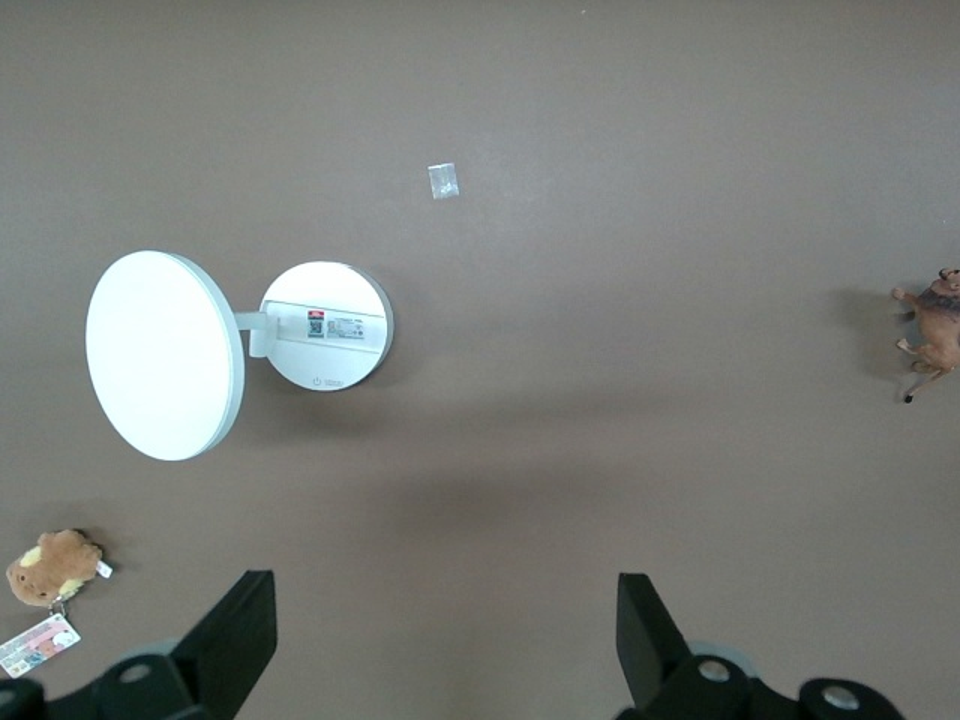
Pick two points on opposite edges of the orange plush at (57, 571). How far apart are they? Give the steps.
Actual span ≈ 5.7 cm
Opposite edges: (35, 547), (76, 591)
Apparent span = sqrt((76 - 35)^2 + (591 - 547)^2) = 60 px
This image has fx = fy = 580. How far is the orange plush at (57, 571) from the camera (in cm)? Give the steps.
Depth = focal length * actual span / apparent span = 580 * 5.7 / 60 = 55.1 cm
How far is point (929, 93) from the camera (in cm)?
52.3
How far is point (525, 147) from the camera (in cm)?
53.2
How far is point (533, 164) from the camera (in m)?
0.534
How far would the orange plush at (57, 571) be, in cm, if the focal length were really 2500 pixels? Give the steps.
Depth = focal length * actual span / apparent span = 2500 * 5.7 / 60 = 237.5 cm
